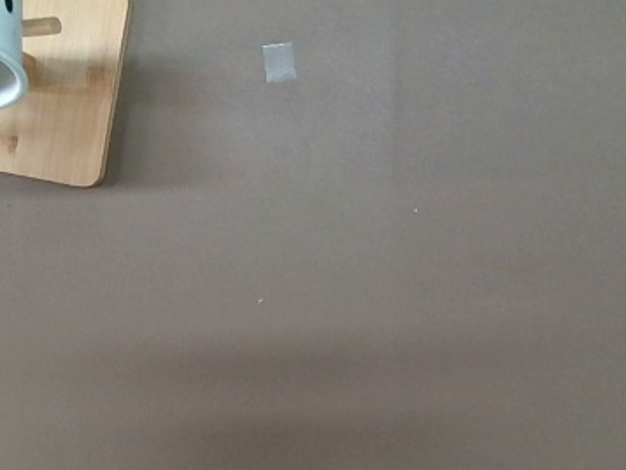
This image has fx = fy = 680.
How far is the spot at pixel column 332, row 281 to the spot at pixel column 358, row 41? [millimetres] Approximately 195 millimeters.
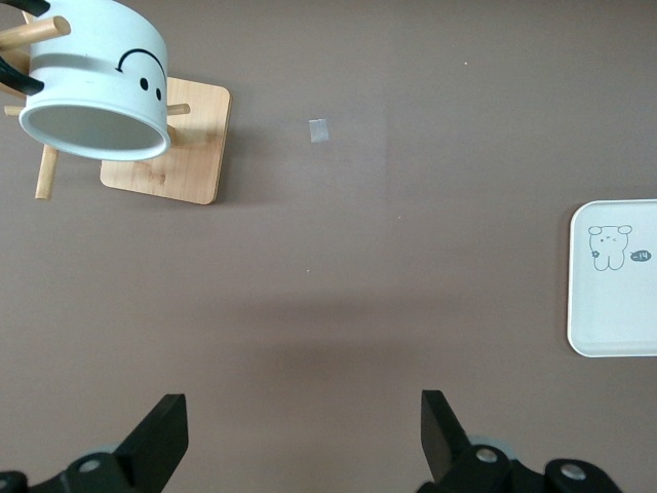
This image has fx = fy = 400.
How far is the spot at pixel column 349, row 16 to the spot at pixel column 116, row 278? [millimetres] Approximately 487 millimeters.
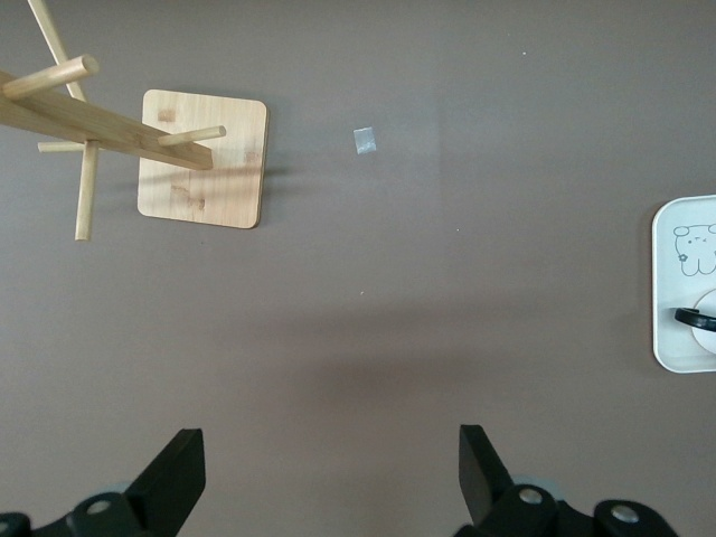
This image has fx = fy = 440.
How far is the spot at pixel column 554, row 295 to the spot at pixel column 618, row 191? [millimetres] Approximately 148 millimeters.
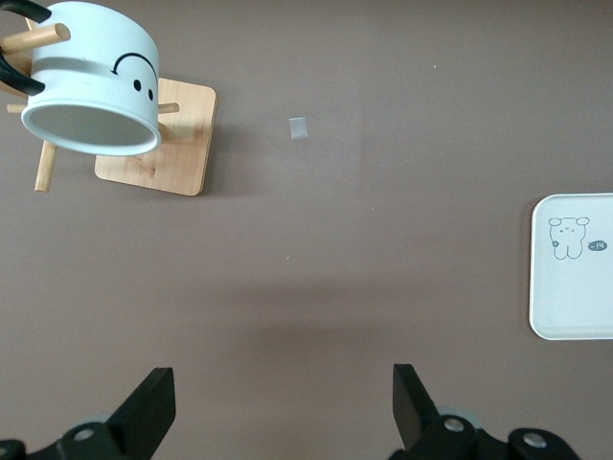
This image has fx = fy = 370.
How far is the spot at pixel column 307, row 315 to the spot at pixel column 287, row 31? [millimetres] Approximately 421 millimeters.
